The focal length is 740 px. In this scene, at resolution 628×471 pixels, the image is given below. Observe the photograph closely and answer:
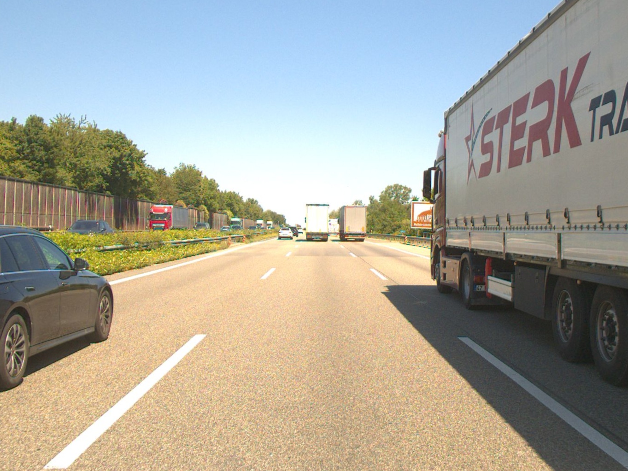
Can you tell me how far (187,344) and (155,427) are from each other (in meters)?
4.01

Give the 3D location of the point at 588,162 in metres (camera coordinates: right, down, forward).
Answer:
(2.94, -0.75, 7.88)

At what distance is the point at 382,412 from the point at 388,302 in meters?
9.47

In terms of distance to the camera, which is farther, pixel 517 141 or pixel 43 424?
pixel 517 141

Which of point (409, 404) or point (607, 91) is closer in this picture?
point (409, 404)

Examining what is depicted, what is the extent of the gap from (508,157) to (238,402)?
250 inches

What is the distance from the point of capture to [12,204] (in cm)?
6812

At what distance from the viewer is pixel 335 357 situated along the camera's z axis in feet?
29.0

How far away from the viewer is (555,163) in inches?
352

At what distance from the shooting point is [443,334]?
10.7 m

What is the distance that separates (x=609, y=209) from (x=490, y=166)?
17.4 ft

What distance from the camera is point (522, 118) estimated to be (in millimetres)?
10275

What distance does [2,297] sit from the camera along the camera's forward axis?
686cm

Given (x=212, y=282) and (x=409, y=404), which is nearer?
(x=409, y=404)

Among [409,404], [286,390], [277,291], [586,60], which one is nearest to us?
[409,404]

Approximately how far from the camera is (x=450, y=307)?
14473 mm

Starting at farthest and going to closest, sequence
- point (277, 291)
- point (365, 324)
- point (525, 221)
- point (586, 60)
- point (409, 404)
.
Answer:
1. point (277, 291)
2. point (365, 324)
3. point (525, 221)
4. point (586, 60)
5. point (409, 404)

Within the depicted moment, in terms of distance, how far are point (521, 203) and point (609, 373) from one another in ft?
11.3

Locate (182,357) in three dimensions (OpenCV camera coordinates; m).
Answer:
(-1.55, 1.37, 8.86)

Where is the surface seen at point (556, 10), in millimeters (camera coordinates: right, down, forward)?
(2909, -2571, 8771)

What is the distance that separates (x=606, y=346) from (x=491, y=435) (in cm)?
283

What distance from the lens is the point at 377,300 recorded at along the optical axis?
16.0 m

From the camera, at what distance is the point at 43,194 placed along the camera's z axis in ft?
248
